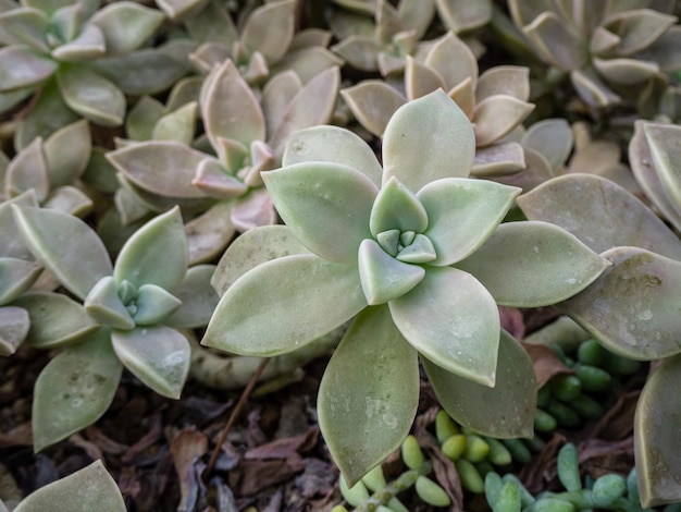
- Identify whichever of the pale green succulent rosette at 398,282 and the thin twig lies farther from the camera.
- The thin twig.
- will need to grip the thin twig, how wide is it
[m]
- Approximately 0.002 m.
- Between the pale green succulent rosette at 398,282 and the thin twig at 234,417, what's the distance? [m]
- Approximately 0.084 m.
